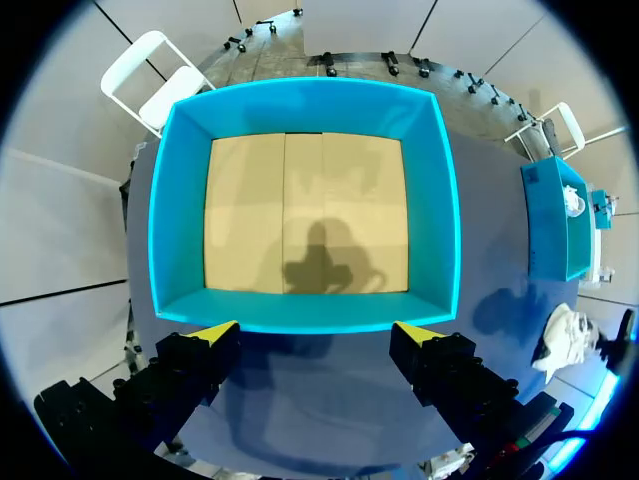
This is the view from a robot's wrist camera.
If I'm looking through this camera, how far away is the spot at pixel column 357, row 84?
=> 214 millimetres
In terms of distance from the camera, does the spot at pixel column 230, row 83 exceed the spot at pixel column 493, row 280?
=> yes
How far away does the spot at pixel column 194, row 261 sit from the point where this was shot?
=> 304 millimetres
